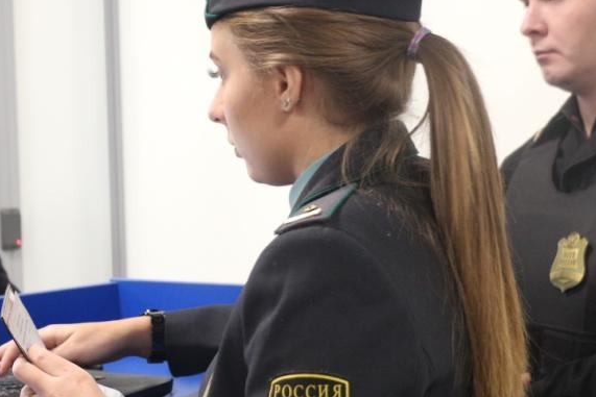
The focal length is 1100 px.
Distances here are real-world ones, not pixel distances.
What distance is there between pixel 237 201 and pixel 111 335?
2.03m

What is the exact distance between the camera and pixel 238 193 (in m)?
3.37

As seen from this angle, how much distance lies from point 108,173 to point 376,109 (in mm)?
2930

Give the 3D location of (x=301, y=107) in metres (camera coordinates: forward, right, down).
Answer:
(0.99, 0.00, -0.08)

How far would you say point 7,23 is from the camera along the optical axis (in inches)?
138

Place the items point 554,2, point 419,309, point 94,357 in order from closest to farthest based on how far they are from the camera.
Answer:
point 419,309 → point 94,357 → point 554,2

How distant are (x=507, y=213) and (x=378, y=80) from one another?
86 centimetres

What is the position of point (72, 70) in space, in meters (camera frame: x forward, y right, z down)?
(3.74, -0.77, -0.44)

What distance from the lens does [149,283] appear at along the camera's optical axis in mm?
1733

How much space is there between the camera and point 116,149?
149 inches

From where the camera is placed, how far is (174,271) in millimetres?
3661

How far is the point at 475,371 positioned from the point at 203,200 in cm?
259

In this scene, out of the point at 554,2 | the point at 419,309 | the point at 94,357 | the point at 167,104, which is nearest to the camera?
the point at 419,309

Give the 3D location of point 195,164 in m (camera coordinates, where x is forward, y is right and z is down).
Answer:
(3.55, -0.33, -0.11)

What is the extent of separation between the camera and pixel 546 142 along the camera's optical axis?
1.88 m

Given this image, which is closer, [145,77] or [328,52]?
[328,52]

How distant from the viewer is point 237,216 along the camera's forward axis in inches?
133

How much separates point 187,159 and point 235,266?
0.42 m

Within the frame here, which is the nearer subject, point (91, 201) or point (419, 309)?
point (419, 309)

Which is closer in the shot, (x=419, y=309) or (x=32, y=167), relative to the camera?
(x=419, y=309)

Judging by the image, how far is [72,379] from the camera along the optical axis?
1008mm

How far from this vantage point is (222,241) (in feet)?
11.3

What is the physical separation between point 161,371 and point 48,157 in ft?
7.60
